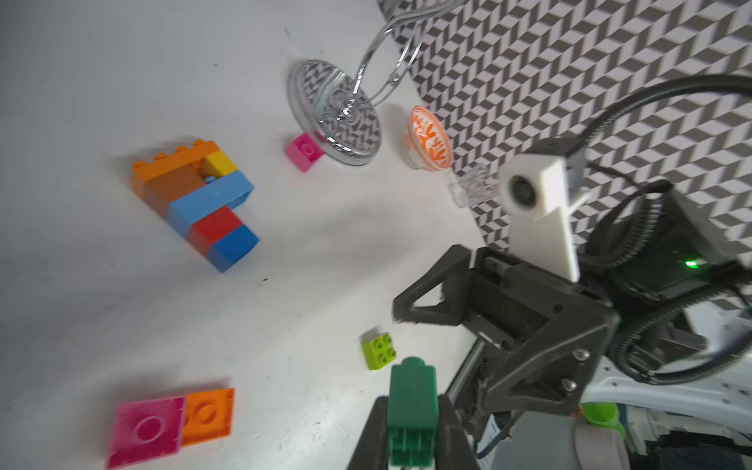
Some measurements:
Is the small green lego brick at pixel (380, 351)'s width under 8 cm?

Yes.

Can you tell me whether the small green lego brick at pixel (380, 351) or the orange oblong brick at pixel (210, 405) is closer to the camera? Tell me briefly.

Closer: the orange oblong brick

